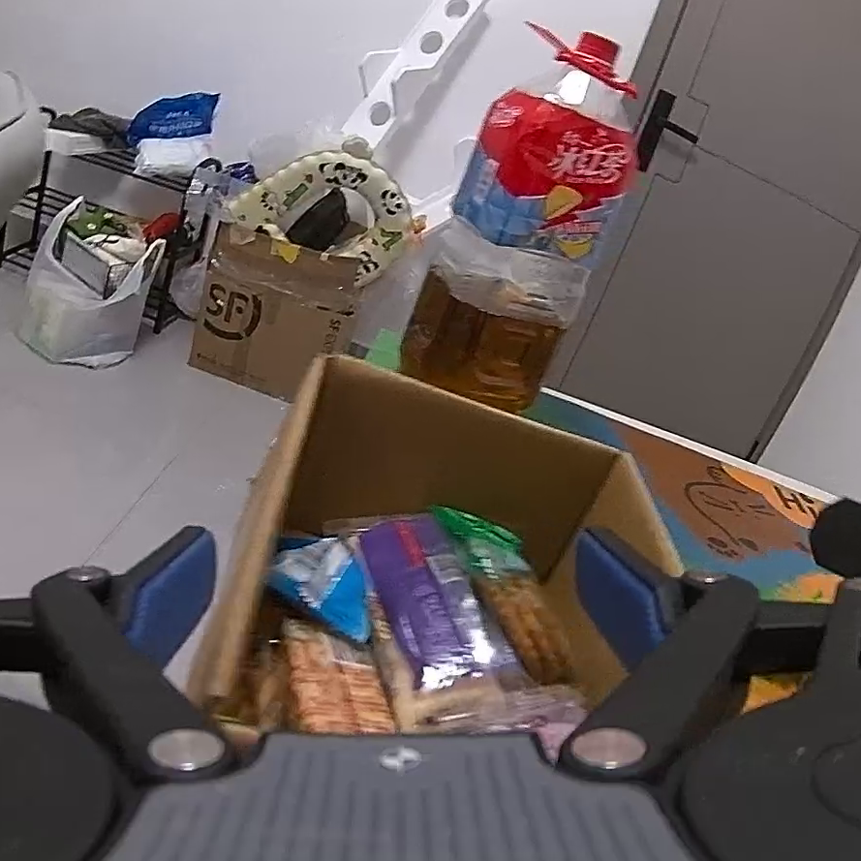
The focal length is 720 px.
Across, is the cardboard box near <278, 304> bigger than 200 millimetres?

Yep.

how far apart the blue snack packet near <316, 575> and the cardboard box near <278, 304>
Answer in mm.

1527 millimetres.

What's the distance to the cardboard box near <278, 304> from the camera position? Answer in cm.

174.6 centimetres.

